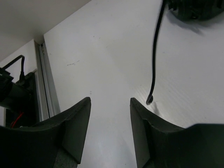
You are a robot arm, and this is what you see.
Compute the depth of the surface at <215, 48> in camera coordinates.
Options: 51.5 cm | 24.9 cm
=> 24.9 cm
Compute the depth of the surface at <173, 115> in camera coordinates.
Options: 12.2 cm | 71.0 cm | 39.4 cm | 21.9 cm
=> 21.9 cm
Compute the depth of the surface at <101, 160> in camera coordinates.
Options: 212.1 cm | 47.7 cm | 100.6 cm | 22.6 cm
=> 22.6 cm
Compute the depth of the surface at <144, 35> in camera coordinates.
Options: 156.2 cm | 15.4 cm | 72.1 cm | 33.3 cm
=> 33.3 cm
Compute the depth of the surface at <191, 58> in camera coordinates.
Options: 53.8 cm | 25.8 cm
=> 25.8 cm
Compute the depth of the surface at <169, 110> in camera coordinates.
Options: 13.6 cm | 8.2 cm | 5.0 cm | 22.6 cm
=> 22.6 cm
